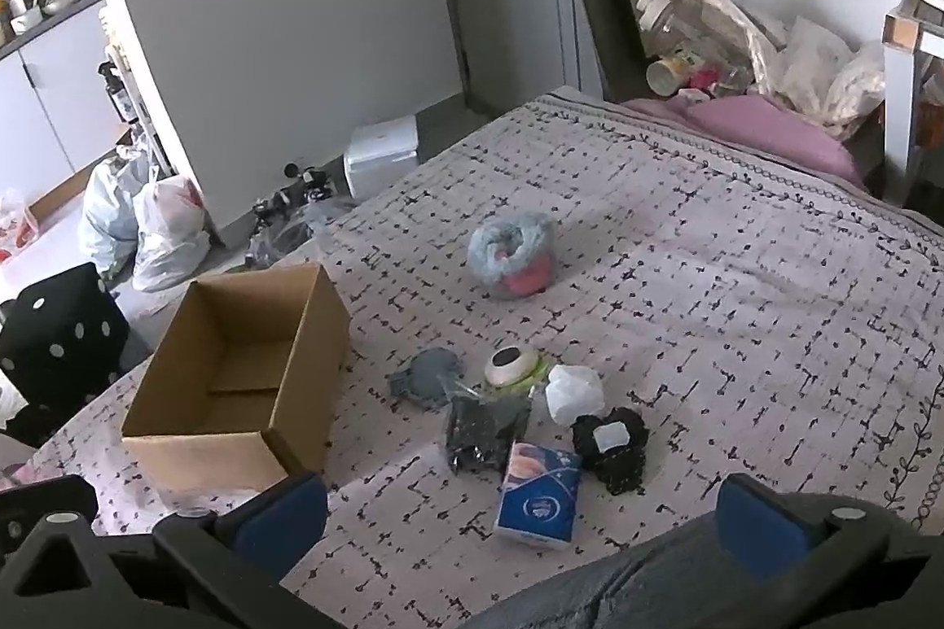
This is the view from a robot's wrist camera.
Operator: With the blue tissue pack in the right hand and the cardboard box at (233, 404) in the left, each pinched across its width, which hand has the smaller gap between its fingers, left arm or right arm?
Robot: right arm
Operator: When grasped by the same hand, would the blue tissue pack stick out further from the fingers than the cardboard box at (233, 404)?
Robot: no
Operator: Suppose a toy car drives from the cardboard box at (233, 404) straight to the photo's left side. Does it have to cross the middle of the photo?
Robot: no
